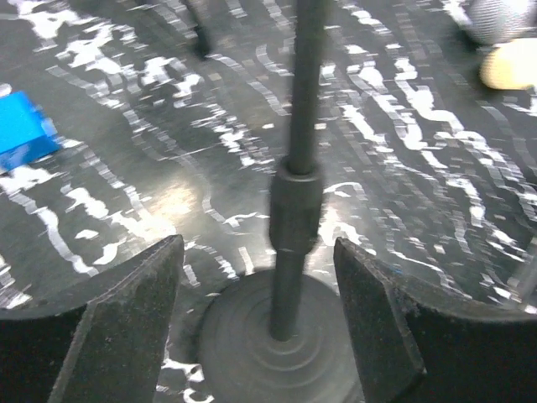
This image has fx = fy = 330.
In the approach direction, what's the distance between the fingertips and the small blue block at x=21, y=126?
9cm
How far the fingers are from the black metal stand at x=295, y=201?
3cm
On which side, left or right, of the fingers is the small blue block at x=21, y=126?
left
